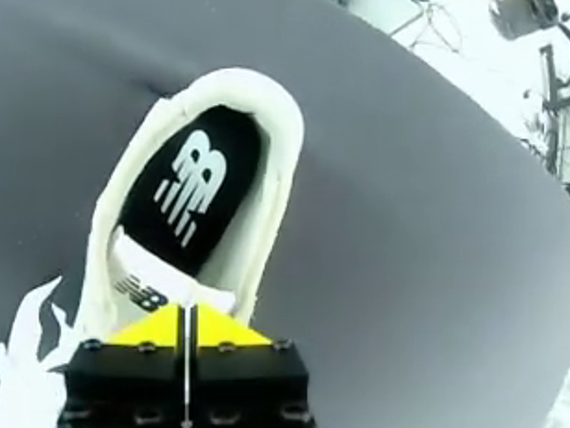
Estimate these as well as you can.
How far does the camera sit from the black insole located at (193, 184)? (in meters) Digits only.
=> 0.203
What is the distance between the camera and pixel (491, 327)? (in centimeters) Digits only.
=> 35.3
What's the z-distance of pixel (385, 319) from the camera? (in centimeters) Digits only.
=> 29.9
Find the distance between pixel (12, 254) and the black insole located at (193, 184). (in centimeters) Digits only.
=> 12.7
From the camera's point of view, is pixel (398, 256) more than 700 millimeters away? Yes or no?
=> no
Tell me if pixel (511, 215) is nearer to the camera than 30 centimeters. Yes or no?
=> no
